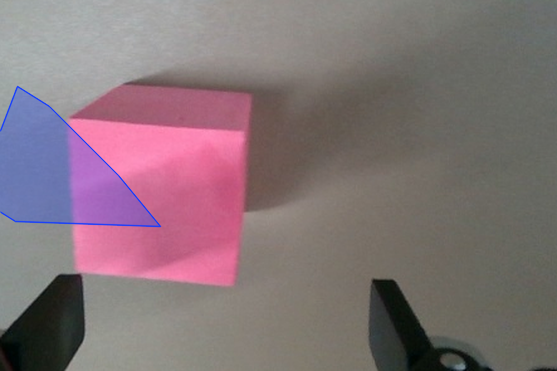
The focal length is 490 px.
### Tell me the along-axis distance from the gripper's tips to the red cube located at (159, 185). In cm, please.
Close to 0.8 centimeters.

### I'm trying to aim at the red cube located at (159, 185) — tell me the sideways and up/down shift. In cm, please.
Approximately 2.4 centimeters to the left and 3.9 centimeters up.

